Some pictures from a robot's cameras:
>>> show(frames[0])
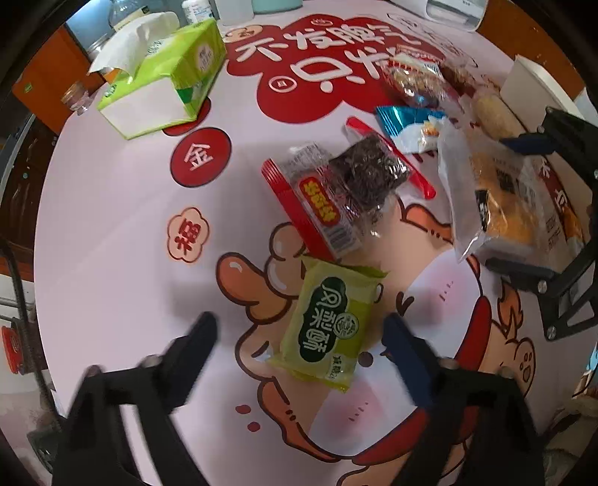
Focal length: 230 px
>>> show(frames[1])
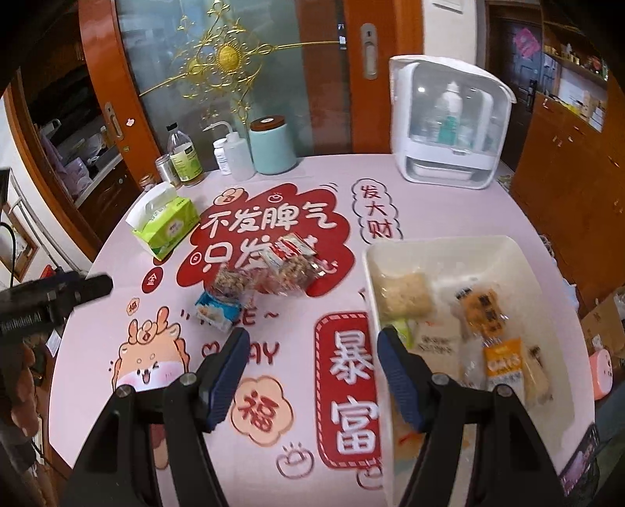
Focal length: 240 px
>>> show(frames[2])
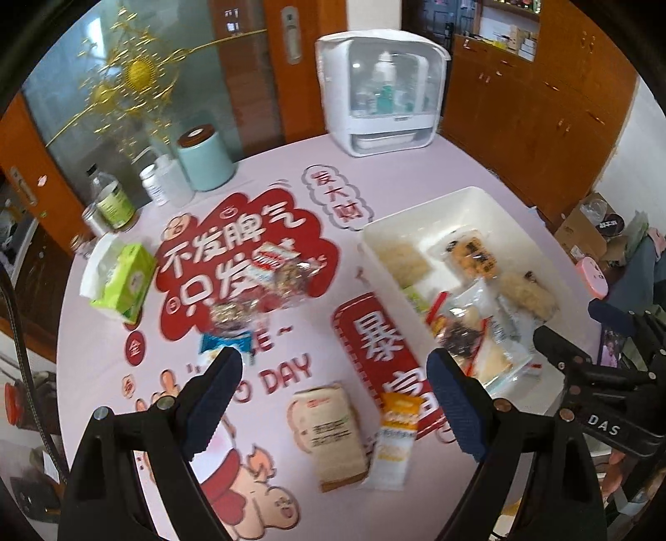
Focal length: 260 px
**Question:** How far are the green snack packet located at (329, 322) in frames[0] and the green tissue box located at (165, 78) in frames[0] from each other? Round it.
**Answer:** approximately 8 inches

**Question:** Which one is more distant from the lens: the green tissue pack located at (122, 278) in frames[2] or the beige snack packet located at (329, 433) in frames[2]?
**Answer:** the green tissue pack

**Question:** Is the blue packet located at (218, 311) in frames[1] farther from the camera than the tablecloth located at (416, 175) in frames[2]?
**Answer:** no

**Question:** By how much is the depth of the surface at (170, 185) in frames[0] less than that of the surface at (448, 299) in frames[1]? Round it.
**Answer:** 6 inches

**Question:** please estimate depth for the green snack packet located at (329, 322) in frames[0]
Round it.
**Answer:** approximately 4 inches

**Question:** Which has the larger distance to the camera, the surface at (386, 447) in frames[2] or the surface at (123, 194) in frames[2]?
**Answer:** the surface at (123, 194) in frames[2]

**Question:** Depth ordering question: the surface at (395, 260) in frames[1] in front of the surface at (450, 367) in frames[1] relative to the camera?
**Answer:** no

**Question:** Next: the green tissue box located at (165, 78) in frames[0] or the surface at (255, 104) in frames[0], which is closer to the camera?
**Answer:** the green tissue box located at (165, 78) in frames[0]

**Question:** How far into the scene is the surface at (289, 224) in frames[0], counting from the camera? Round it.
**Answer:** approximately 6 inches

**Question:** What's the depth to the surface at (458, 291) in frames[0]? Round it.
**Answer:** approximately 5 inches

